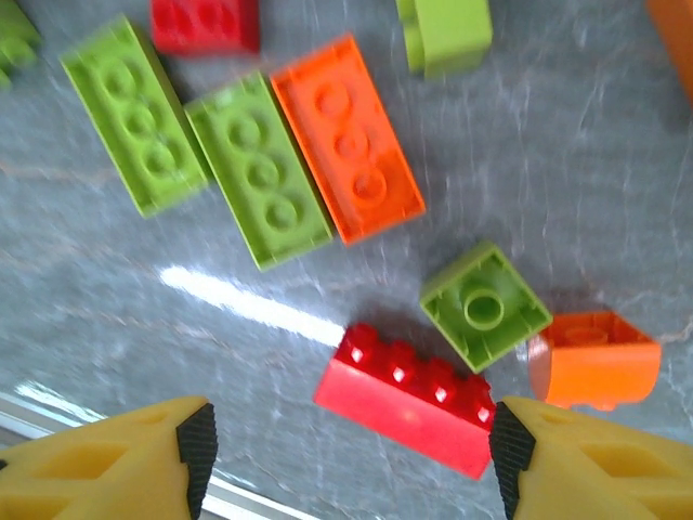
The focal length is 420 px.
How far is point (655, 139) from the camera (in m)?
0.144
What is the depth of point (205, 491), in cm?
9.0
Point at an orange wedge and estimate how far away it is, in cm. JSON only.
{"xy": [596, 359], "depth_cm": 13.0}
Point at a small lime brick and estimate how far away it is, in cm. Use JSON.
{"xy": [484, 307], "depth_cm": 14.6}
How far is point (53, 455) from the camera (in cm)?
6.6
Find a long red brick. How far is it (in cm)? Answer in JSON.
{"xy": [412, 400], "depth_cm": 14.1}
